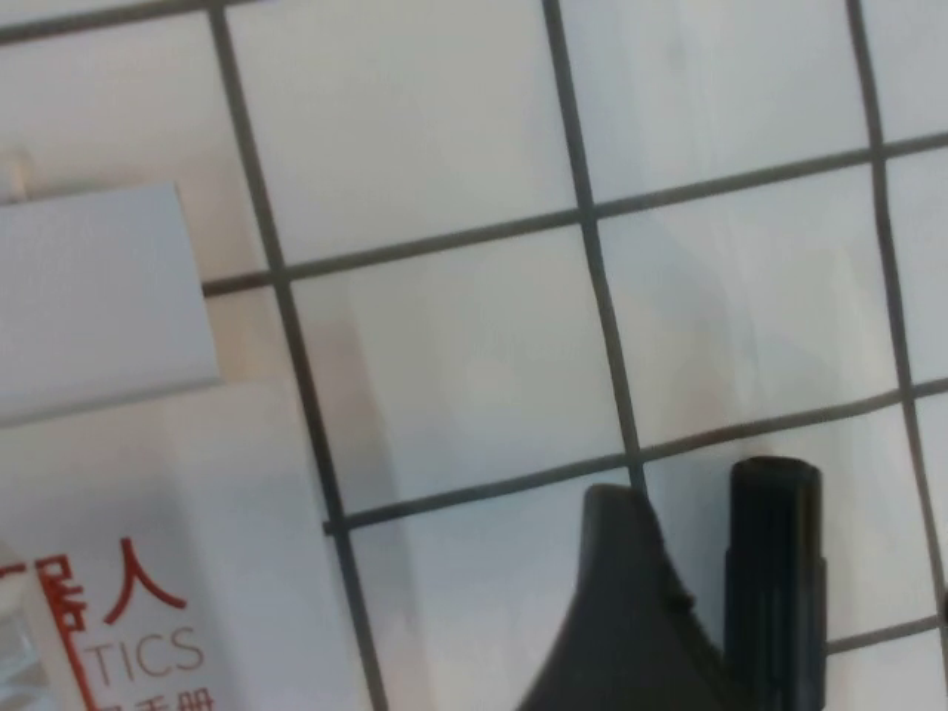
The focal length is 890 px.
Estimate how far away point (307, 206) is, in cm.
13.2
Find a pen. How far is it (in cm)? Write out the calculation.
Location: (773, 563)
Endpoints: (725, 583), (825, 583)
Span in the image = 825 - 725 = 100 px
Actual span ≈ 1.5 cm
Distance from the camera = focal length · actual span / span in the image = 890 · 1.5 / 100 = 13.3 cm
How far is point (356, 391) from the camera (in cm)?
13.5
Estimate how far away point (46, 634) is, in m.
0.125
